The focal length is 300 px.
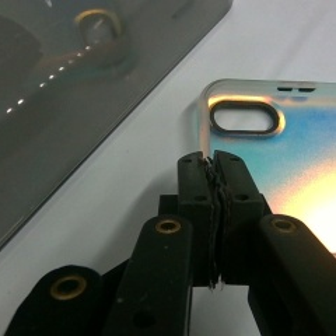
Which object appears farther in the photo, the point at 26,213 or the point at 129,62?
the point at 129,62

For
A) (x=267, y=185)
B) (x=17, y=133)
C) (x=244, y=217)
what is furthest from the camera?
(x=17, y=133)

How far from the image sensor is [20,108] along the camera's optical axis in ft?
0.43

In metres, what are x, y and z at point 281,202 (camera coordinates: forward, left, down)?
(0.101, -0.039, 0.012)

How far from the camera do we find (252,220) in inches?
2.91

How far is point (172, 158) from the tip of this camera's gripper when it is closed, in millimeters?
19

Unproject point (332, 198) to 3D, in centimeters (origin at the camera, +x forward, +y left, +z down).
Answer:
(10.1, -5.6, 1.0)

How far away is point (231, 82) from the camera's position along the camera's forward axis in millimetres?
121

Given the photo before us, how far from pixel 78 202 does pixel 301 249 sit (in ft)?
0.26

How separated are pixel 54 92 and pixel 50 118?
0.044ft

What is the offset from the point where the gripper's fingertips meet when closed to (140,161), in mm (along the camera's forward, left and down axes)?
(8, 25, -10)

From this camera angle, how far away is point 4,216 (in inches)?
4.32

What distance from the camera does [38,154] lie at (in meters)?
0.12

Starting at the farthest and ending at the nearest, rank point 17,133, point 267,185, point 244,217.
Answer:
point 17,133, point 267,185, point 244,217

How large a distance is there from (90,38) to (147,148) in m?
0.07

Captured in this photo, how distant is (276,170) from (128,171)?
0.182 feet

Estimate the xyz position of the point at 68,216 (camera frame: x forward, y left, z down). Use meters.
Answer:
(0.111, 0.036, 0.017)

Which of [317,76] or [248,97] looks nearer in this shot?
[248,97]

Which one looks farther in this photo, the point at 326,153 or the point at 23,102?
the point at 23,102

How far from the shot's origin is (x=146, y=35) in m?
0.15

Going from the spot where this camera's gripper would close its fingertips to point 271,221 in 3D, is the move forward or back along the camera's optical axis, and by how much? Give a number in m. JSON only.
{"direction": "back", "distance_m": 0.045}

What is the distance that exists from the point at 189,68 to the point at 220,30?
3.2 cm

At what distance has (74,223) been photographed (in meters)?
0.11

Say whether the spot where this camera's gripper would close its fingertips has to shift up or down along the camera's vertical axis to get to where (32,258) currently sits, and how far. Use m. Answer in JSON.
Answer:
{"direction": "down", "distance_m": 0.023}

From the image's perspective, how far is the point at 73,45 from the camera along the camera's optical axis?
148 millimetres

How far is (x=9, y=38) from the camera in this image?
5.87 inches

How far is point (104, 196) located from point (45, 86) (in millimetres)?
60
